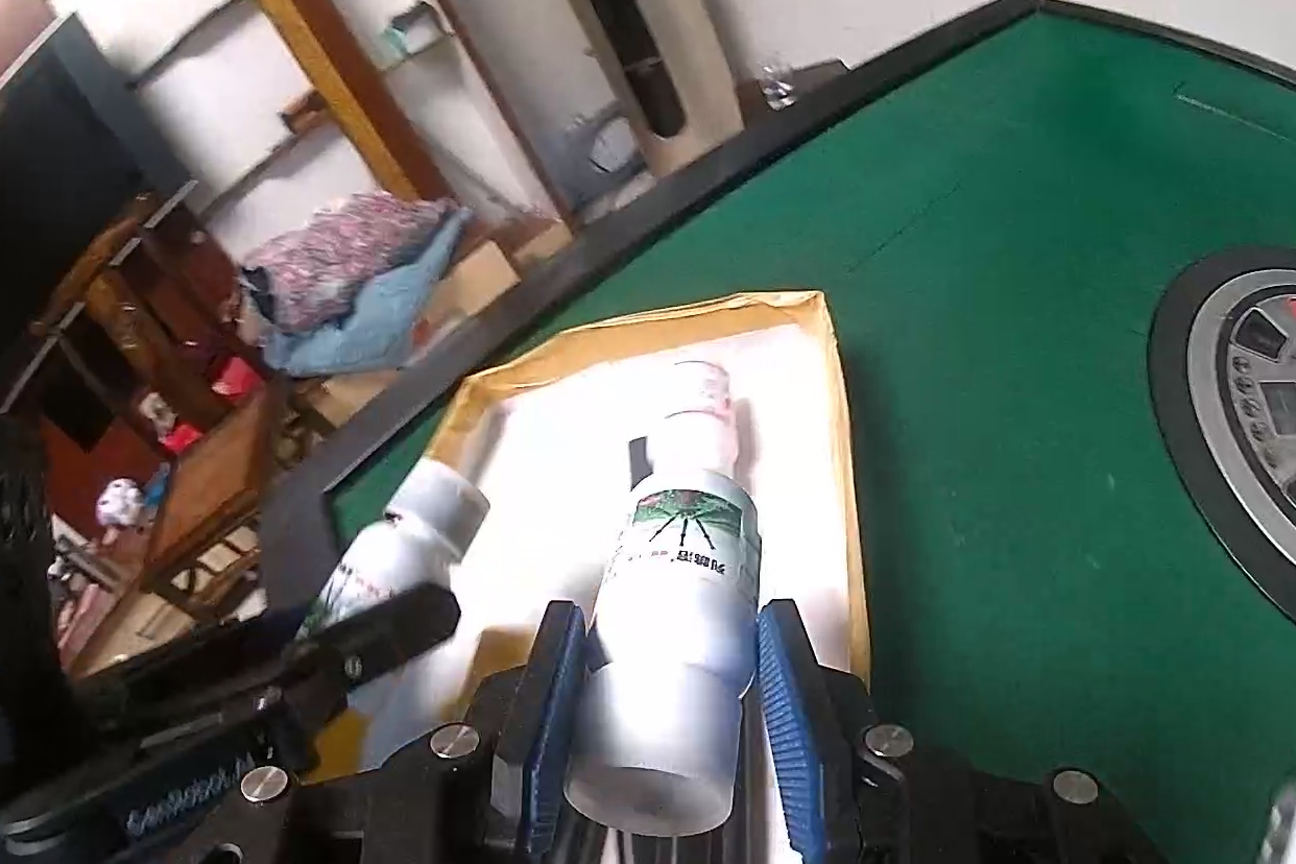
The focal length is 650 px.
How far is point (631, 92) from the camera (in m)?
1.62
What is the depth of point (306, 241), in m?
1.37
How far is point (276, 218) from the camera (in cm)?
153.7
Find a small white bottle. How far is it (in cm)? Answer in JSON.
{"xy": [654, 758], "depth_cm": 9.5}
